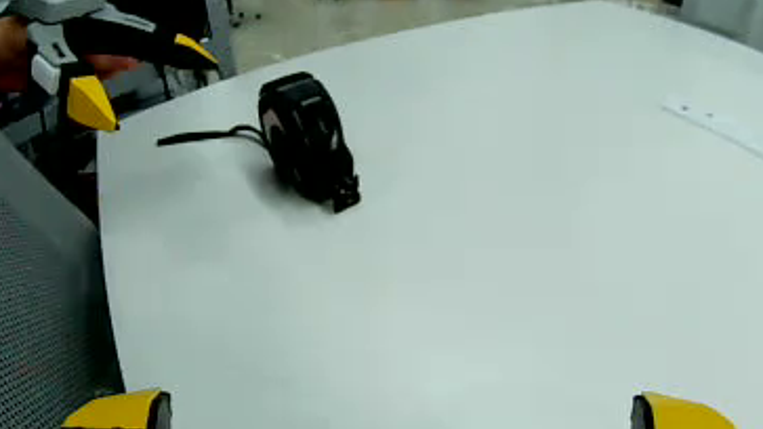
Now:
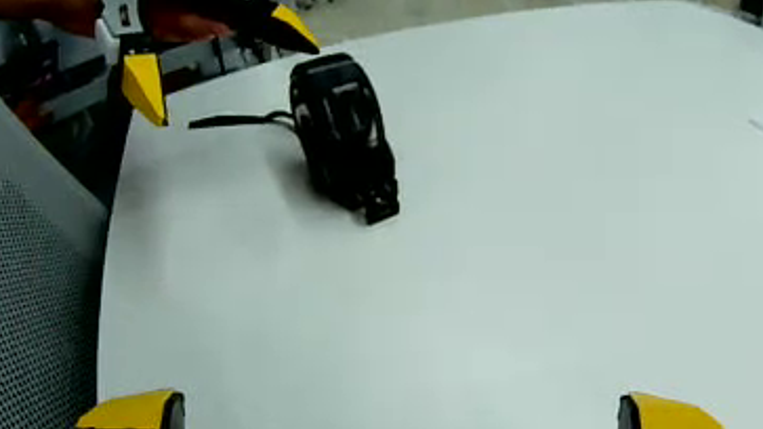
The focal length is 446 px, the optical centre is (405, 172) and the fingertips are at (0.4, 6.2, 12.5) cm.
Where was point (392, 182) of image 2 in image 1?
[352, 177]
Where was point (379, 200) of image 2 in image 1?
[343, 191]
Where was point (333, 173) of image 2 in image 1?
[302, 173]
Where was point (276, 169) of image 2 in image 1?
[245, 176]
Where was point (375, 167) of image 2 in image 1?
[339, 167]
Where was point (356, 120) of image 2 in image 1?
[322, 128]
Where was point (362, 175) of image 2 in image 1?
[328, 174]
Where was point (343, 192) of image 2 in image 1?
[311, 188]
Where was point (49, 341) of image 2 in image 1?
[55, 352]
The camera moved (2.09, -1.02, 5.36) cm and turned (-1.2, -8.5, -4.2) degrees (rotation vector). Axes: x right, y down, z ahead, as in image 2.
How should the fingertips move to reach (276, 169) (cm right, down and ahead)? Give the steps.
In image 1: (245, 176)
Lens distortion: too large to triangulate
Depth ~ 35.0 cm
Right of the camera ~ -10.4 cm
Down from the camera ~ -0.3 cm
From the fingertips = (right, down, depth) - fingertips = (-10.4, -0.3, 35.0) - (0.4, 6.2, 12.5) = (-10.8, -6.5, 22.5) cm
Is that point where the fingertips would close? no
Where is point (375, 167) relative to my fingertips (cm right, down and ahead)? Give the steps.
In image 1: (339, 167)
Lens distortion: small
With the camera's turn undone = (339, 167) rotated by (1.2, 8.5, 4.2) degrees = (406, 155)
Parallax in x = 406 - 375 = 31 px
Pixels from centre = 406 - 405 = 1 px
Depth = (focal length * move right - pixels from centre * move ahead) / parallax = (446 * 2.09 - 1 * 5.36) / 31 = (932.14 - 5.36) / 31 = 926.78 / 31 = 29.9 cm
Right of the camera = (x - centre x) * depth / focal length = (375 - 405) * 29.9 / 446 = -2.0 cm
Down from the camera = (y - centre y) * depth / focal length = (167 - 172) * 29.9 / 446 = -0.3 cm
From the fingertips = (right, down, depth) - fingertips = (-2.0, -0.3, 29.9) - (0.4, 6.2, 12.5) = (-2.4, -6.5, 17.4) cm
Is that point where the fingertips would close? no
